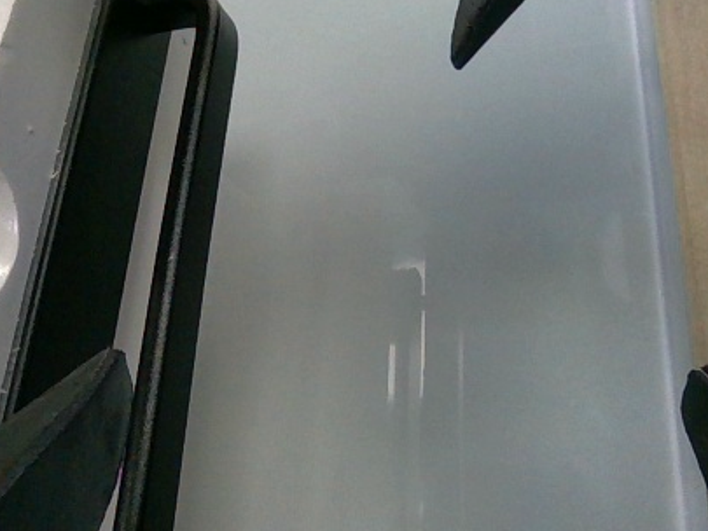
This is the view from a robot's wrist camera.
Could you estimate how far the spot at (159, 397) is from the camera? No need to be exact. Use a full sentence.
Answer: The spot at (159, 397) lies at roughly 15 centimetres from the camera.
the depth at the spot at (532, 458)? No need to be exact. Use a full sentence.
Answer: From the viewpoint of this photo, the spot at (532, 458) is 28 centimetres away.
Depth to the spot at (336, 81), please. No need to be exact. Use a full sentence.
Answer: Along the camera's viewing axis, the spot at (336, 81) is 39 centimetres out.
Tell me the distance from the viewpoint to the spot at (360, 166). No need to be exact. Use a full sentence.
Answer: The distance between the lens and the spot at (360, 166) is 36 centimetres.
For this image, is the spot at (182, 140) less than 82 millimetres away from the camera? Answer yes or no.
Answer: no
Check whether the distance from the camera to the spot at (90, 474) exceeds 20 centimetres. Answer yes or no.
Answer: no
